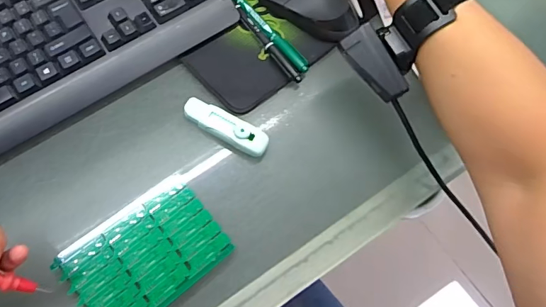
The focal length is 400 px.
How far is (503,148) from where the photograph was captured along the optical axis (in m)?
0.315

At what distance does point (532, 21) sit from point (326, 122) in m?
0.325

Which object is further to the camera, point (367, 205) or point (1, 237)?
point (367, 205)

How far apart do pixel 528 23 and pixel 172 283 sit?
0.531 m

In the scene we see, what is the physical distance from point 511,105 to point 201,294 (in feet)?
0.890

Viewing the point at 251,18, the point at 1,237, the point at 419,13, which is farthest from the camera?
the point at 251,18

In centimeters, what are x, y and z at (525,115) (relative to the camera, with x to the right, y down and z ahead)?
(16.2, -2.6, 30.5)

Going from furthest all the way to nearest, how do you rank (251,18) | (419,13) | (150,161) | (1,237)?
(251,18), (150,161), (419,13), (1,237)

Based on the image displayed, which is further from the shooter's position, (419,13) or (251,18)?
(251,18)

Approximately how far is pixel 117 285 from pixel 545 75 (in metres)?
0.352

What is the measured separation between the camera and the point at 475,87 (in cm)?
32.7

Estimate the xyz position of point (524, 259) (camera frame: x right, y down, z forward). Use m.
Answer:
(0.153, 0.066, 0.289)

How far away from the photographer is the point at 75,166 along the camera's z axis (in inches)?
14.26

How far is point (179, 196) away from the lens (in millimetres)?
364

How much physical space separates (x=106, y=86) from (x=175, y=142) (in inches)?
3.75

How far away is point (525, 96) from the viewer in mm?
306

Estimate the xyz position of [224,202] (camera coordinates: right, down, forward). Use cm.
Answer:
(-4.7, 4.5, 37.3)

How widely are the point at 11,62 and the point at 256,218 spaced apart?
0.921 feet

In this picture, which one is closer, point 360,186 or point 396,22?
point 396,22

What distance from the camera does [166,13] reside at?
409 mm

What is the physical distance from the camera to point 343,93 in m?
0.437

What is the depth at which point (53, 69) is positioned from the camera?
1.199 feet

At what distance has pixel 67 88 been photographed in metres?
0.373
